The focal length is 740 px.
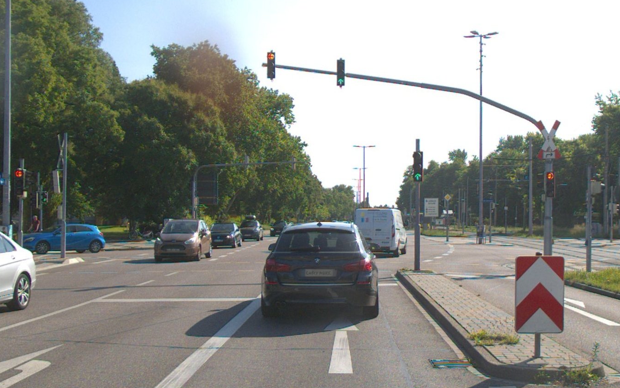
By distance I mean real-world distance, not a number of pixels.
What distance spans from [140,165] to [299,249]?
147 ft

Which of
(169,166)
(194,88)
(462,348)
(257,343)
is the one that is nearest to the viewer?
(462,348)

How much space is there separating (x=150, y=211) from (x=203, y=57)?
48.9 feet

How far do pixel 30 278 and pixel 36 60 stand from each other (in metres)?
35.5

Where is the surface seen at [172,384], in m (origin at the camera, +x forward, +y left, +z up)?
(7.00, 1.29, -1.70)

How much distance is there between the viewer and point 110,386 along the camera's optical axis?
6.95m

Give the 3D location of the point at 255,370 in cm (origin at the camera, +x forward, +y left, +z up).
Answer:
(756, 56, -171)

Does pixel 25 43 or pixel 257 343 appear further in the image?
pixel 25 43

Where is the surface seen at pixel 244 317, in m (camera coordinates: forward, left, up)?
(11.84, 1.03, -1.87)

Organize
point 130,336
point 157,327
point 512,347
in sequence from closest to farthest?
point 512,347
point 130,336
point 157,327

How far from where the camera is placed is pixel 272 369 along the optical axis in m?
7.61

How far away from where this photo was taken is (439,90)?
24518mm

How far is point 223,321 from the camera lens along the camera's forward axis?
11354 mm

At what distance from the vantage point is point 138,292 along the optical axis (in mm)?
16300

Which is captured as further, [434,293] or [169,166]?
[169,166]

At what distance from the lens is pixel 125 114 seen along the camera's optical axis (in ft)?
176

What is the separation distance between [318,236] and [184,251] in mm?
18609

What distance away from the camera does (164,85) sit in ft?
209

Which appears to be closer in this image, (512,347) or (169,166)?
(512,347)

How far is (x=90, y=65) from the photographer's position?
52.2 meters

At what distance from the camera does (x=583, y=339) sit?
9.30 metres

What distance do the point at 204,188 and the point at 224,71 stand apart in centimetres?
1052

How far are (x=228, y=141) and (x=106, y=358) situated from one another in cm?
5633
